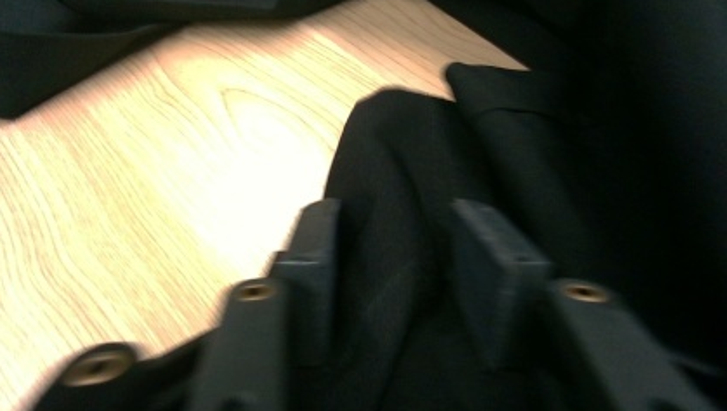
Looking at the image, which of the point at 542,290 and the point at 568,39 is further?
the point at 568,39

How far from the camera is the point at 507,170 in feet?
0.366

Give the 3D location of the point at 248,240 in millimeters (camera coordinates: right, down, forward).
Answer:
(-38, 11, 124)

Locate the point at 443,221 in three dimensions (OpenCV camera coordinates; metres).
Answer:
(0.022, 0.004, 0.105)

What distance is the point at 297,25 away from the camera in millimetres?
166

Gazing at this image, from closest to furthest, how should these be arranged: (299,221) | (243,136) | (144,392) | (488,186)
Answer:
(144,392)
(299,221)
(488,186)
(243,136)

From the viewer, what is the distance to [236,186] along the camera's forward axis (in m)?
0.132

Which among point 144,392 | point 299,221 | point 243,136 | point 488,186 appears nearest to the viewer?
point 144,392

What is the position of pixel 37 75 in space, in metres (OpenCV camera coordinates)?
(-0.123, -0.049, 0.141)

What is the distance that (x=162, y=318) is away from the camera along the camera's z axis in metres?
0.112

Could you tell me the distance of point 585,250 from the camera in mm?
97

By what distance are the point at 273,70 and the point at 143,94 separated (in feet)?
0.171

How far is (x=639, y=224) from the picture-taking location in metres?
0.105

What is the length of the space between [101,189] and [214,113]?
48mm

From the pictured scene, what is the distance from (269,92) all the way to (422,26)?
74 mm

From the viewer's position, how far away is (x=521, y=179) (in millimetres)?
108

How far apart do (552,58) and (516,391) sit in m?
0.130

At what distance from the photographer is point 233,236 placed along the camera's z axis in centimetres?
12.4

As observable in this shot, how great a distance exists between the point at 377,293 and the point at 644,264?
0.233 feet

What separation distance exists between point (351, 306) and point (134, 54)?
0.476ft

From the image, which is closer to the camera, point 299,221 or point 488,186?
point 299,221

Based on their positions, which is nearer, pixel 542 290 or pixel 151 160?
pixel 542 290

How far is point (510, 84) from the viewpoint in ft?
0.450
